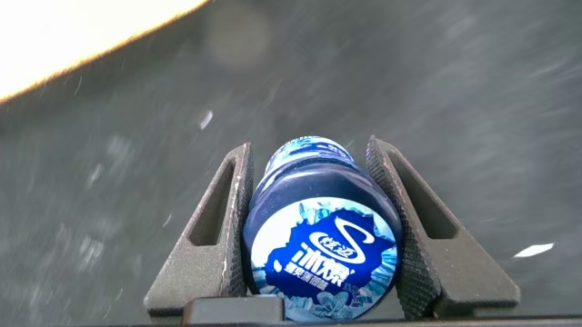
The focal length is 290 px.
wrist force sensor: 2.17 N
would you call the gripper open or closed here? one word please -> closed
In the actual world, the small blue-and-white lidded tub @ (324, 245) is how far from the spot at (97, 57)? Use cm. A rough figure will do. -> 20
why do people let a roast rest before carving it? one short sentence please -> resting helps the meat hold on to its juices when you cut it.
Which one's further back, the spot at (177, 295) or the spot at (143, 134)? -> spot at (143, 134)
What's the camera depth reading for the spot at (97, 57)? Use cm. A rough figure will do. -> 19
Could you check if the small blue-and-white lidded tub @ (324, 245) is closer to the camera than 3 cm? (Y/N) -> N.
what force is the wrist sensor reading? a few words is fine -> 2.17 newtons
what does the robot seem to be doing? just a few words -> holding a small container
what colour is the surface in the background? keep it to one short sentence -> it's dark grey.
